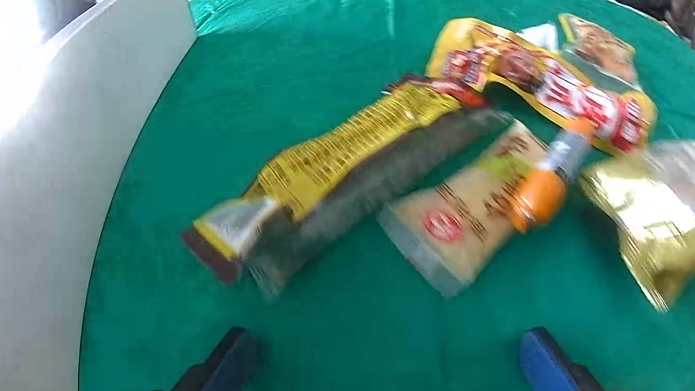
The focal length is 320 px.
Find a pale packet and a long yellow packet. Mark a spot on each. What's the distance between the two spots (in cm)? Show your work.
Pale packet: at (474, 213), depth ≈ 12.2 cm
Long yellow packet: at (343, 145), depth ≈ 12.5 cm
Difference in the image plane ≈ 5.8 cm
Depth difference = 12.5 − 12.2 = 0.3 cm
Straight-line distance = √(difference in the image plane² + depth difference²) = √(5.8² + 0.3²) = 5.8 cm
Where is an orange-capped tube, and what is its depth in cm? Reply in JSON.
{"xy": [547, 188], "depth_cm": 11.3}
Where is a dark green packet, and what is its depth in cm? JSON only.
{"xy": [374, 176], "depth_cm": 12.7}
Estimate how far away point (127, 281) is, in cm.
12.3
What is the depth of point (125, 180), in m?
0.156
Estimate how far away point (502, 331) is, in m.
0.113
